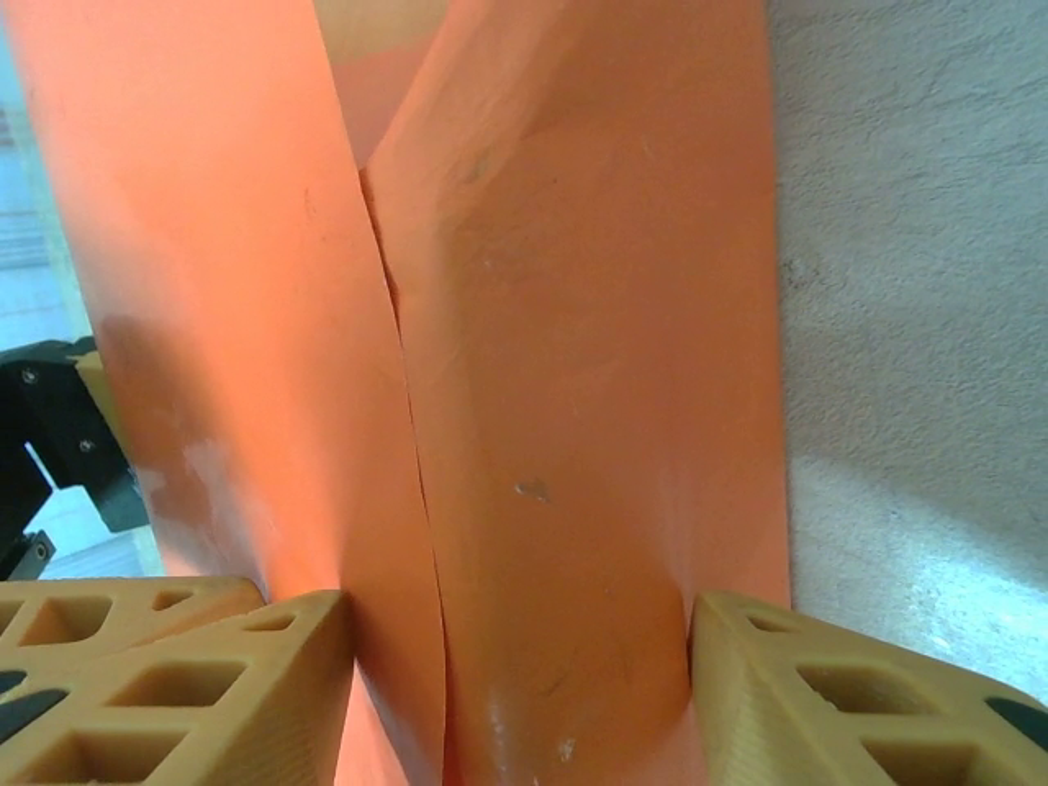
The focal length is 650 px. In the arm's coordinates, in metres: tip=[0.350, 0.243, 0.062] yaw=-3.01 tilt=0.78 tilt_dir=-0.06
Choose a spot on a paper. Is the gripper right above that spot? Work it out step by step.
Paper: pixel (557, 408)
Spot straight below the gripper: (524, 621)
Gap right in the picture ~ 0.007 m
Gap up in the picture ~ 0.035 m
Picture right, in the arm's axes = (cos(yaw), sin(yaw)) = (cos(-3.01), sin(-3.01)) = (-0.991, -0.131)
Picture up, in the arm's axes = (-sin(yaw), cos(yaw)) = (0.131, -0.991)
Move = gap right * picture right + gap up * picture up = 0.007 * (-0.991, -0.131) + 0.035 * (0.131, -0.991) = (-0.002, -0.036) m
New position = tip + move = (0.350, 0.243) + (-0.002, -0.036) = (0.348, 0.207) m
Distance to move = sqrt((-0.002)**2 + (-0.036)**2) = 0.036 m
Lined up (within 0.02 m)? 0.036 >= 0.02, so no
